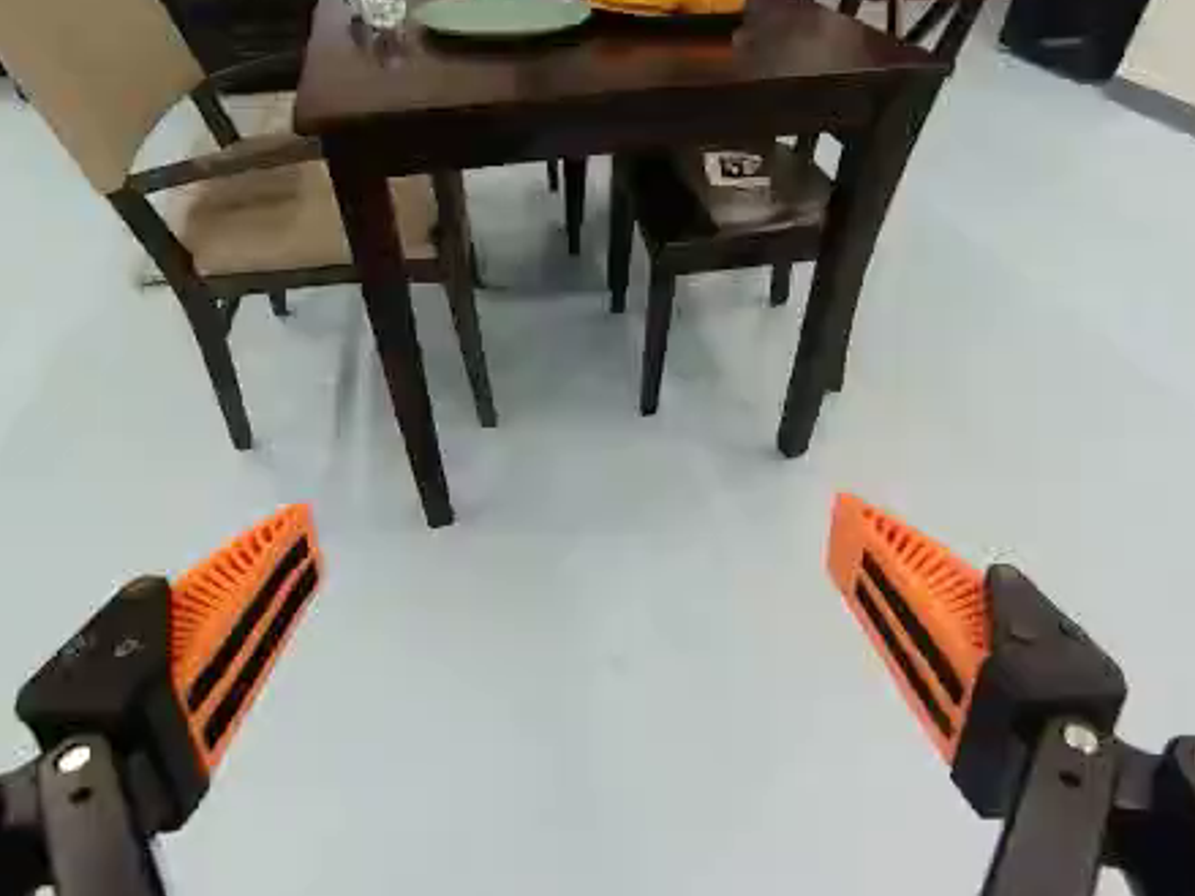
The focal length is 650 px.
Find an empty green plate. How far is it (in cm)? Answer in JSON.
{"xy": [502, 14], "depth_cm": 92.0}
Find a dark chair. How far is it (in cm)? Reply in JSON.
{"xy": [736, 205], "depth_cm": 114.7}
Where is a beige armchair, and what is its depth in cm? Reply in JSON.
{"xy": [96, 55], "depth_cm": 88.4}
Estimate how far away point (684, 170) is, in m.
1.23
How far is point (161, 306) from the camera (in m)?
1.58
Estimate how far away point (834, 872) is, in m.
0.75
